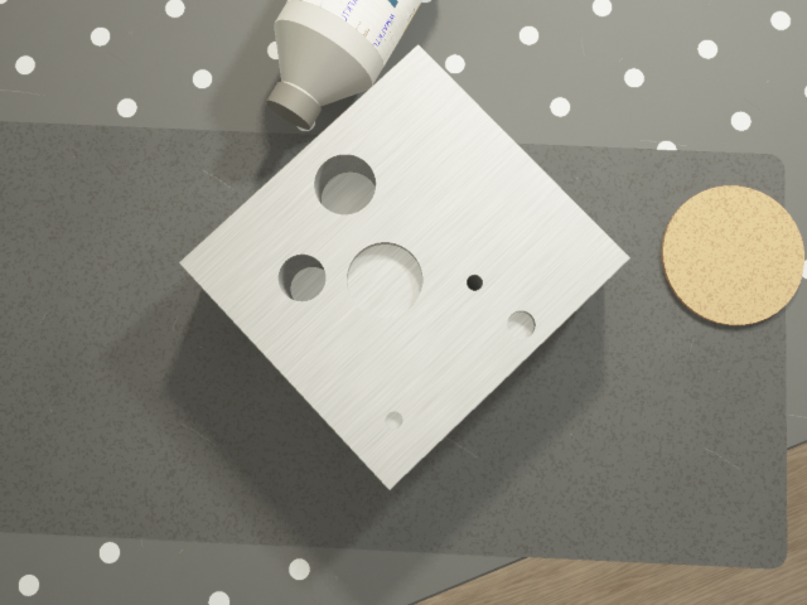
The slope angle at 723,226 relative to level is 0°.
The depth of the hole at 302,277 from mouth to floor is 5 cm.
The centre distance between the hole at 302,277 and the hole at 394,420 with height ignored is 9 cm.
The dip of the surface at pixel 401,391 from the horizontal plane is 0°.
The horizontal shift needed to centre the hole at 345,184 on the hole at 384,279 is 6 cm.
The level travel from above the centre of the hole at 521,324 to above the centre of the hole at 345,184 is 12 cm.
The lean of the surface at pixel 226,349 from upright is 90°.
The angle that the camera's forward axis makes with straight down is 6°.
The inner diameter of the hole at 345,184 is 3 cm.
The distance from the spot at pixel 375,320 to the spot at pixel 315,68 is 15 cm.
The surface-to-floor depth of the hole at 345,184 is 4 cm.
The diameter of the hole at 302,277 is 3 cm.
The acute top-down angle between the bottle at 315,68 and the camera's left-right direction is 61°.
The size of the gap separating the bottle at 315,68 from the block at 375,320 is 1 cm.
